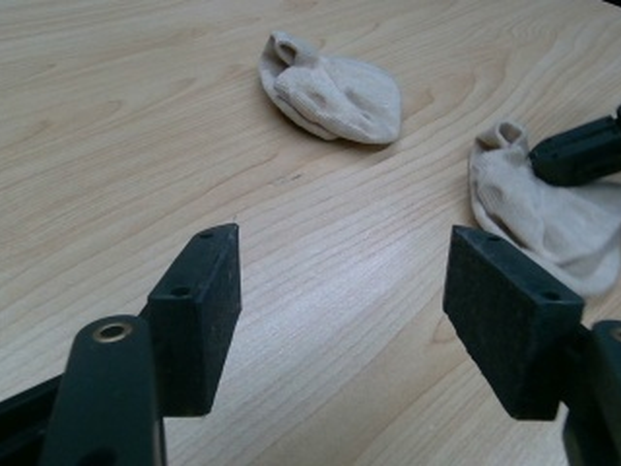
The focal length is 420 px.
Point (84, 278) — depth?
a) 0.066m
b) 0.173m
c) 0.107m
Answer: b
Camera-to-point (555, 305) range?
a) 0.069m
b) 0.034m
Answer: a
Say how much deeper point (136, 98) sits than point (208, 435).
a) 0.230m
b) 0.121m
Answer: b
